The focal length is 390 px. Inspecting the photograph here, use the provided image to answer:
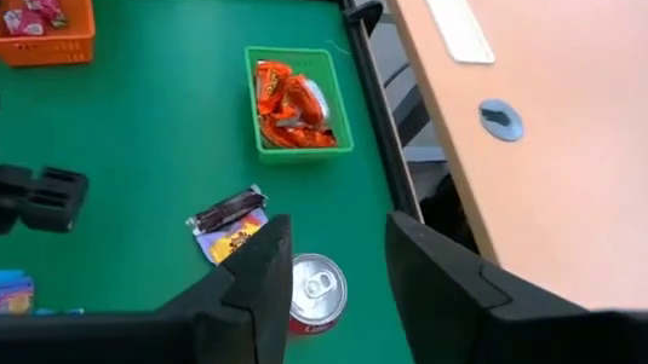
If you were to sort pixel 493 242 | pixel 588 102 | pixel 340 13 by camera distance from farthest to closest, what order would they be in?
pixel 588 102 → pixel 340 13 → pixel 493 242

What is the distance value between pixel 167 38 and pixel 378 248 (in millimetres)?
393

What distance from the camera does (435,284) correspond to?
0.248 ft

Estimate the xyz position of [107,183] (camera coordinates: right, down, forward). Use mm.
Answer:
(-235, 1, 408)

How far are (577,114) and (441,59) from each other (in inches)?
9.88

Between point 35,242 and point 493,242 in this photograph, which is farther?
point 493,242

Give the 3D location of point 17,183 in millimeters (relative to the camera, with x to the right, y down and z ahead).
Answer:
(-220, 1, 264)

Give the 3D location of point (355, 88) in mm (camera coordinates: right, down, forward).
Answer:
(45, -137, 574)

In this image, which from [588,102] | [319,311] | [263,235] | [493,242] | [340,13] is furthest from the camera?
[588,102]

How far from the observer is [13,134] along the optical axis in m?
0.397

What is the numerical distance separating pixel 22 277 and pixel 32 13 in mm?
319

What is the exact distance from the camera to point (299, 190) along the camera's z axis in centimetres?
47.5

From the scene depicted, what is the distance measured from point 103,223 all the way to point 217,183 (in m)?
0.126

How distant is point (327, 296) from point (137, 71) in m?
0.372

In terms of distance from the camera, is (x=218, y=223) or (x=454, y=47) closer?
(x=218, y=223)

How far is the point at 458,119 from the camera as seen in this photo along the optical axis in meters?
0.581

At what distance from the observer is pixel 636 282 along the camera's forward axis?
55.3 cm

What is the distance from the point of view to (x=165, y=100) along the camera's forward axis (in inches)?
18.55

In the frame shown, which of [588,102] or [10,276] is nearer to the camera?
[10,276]

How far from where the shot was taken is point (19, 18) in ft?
1.419

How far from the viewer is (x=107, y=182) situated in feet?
1.340

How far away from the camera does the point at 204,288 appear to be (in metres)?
0.065

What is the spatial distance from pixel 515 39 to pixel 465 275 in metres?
0.766
